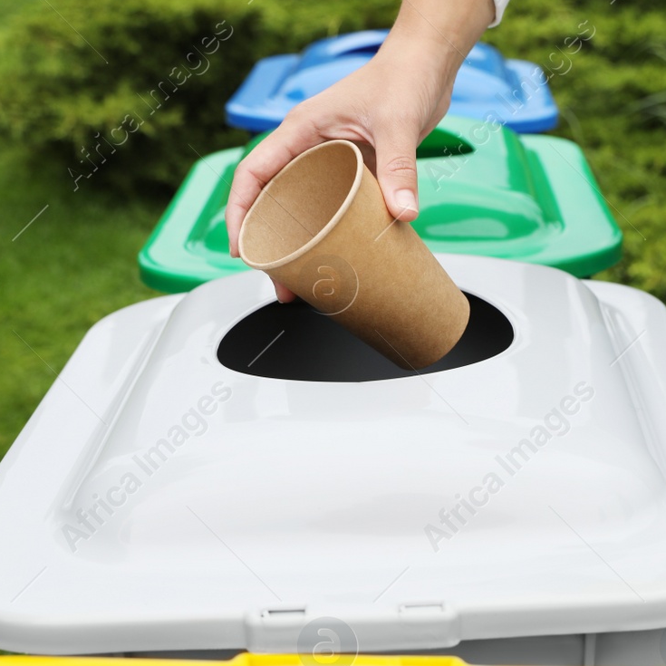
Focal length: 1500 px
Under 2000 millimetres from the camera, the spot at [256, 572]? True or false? True.
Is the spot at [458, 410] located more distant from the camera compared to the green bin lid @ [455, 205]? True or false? False.
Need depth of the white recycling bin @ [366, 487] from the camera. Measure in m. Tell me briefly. The distance between the lens and the white recycling bin @ [366, 487] is 0.789 metres.
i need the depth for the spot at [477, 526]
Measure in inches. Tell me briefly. The camera is separated from the spot at [477, 526] by 31.1 inches.
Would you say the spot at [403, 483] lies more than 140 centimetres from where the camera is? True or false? False.
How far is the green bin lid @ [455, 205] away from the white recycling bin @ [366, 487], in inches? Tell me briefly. Straight-line distance, the green bin lid @ [455, 205] to the white recycling bin @ [366, 487]: 16.9 inches.
